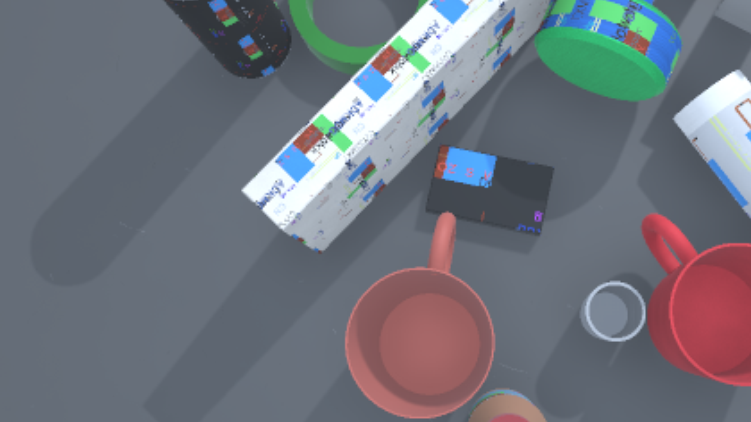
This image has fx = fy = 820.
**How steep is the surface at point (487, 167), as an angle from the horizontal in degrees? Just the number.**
0

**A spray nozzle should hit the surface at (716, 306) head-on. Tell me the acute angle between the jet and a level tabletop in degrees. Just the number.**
90

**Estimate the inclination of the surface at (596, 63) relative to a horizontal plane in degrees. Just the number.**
90

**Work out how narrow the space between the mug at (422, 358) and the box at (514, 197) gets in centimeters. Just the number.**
2.1

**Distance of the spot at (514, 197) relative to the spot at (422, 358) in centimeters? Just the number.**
11.7

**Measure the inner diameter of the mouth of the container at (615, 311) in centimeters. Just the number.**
3.1

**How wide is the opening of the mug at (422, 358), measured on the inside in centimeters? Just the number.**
7.7

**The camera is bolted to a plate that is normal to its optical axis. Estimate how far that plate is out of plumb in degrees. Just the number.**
78

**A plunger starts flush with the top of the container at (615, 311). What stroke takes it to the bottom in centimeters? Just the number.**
3.9

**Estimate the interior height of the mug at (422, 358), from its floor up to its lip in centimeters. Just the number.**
8.8

